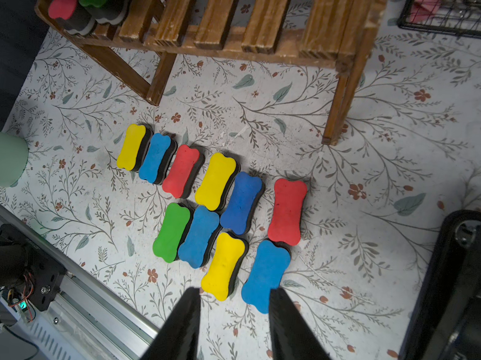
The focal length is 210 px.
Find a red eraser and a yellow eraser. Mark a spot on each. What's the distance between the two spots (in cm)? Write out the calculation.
Red eraser: pixel (289, 192), depth ≈ 24.7 cm
Yellow eraser: pixel (218, 283), depth ≈ 25.2 cm
Difference in the image plane ≈ 13.4 cm
Depth difference = 25.2 - 24.7 = 0.5 cm
Straight-line distance = sqrt(difference in the image plane^2 + depth difference^2) = sqrt(13.4^2 + 0.5^2) = 13.4 cm
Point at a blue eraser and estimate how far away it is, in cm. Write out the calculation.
Pixel: (273, 257)
Opposite edges: (251, 270), (279, 282)
Apparent span = sqrt((279 - 251)^2 + (282 - 270)^2) = 30 px
Real span ≈ 3.4 cm
Distance = focal length * real span / apparent span = 210 * 3.4 / 30 = 23.8 cm
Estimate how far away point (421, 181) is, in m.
0.227
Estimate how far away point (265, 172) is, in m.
0.283
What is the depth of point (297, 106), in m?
0.286
